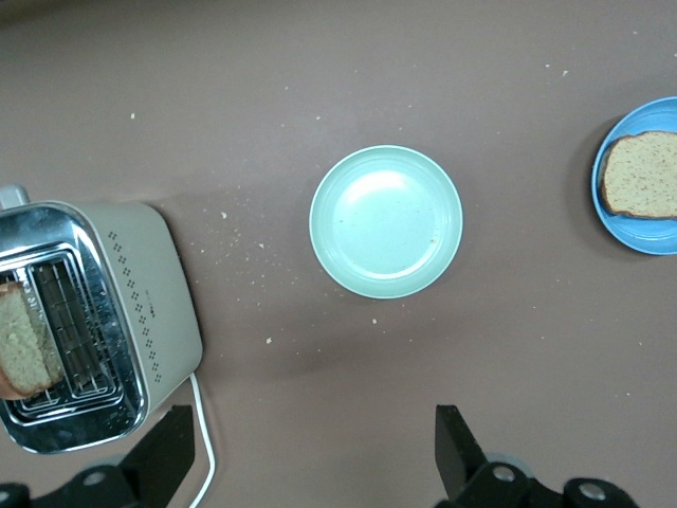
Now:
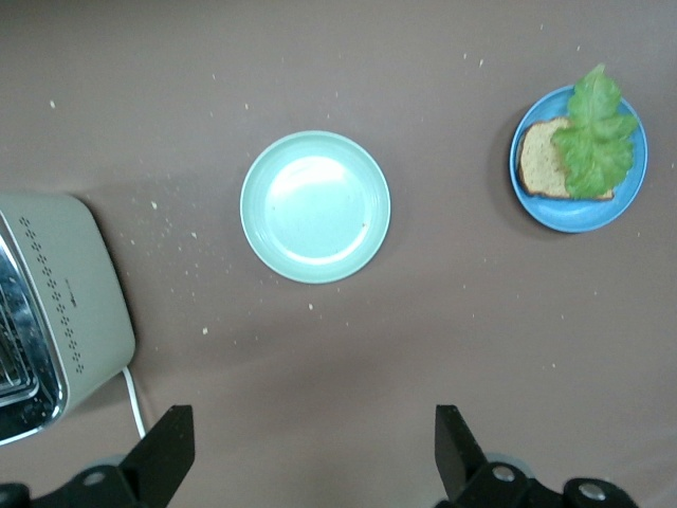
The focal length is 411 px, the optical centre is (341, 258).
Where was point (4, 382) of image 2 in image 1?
[90, 388]
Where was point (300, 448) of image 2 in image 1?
[358, 461]
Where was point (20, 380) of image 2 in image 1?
[107, 388]
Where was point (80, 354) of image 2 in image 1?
[158, 363]
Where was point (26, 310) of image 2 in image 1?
[114, 322]
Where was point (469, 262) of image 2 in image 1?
[540, 283]
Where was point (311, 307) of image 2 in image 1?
[375, 322]
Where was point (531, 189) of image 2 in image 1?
[614, 208]
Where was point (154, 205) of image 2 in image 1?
[224, 215]
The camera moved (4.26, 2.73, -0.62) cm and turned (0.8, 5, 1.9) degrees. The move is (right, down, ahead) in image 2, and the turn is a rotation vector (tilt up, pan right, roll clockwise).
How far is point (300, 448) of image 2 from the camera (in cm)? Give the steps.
Match in image 1: (358, 461)
Lens distortion: small
Without the rotation = (358, 461) rotated by (-0.8, -5, -1.9) degrees = (329, 468)
Parallax in x = 329 - 300 = 29 px
Pixels from centre = 329 - 341 = -12 px
Depth = (focal length · move right - pixels from centre · move ahead) / parallax = (411 · 4.26 - (-12) · (-0.62)) / 29 = (1750.86 - 7.44) / 29 = 1743.42 / 29 = 60.1 cm
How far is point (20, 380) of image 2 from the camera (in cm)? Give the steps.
Match in image 1: (107, 388)
Lens distortion: small
Without the rotation = (107, 388) rotated by (-0.8, -5, -1.9) degrees = (61, 411)
Parallax in x = 61 - 20 = 41 px
Pixels from centre = 61 - 341 = -280 px
Depth = (focal length · move right - pixels from centre · move ahead) / parallax = (411 · 4.26 - (-280) · (-0.62)) / 41 = (1750.86 - 173.6) / 41 = 1577.26 / 41 = 38.5 cm
